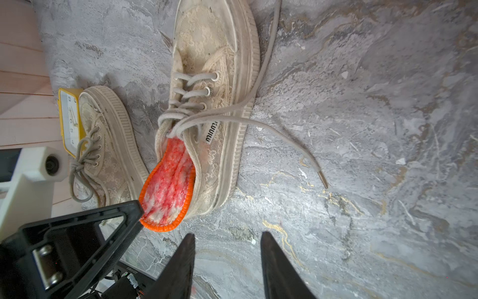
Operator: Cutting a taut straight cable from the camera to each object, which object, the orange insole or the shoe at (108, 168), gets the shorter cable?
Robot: The orange insole.
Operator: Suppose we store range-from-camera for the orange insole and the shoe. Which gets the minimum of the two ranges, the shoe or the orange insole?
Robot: The orange insole.
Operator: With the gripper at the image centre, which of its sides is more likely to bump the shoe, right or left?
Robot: Left.
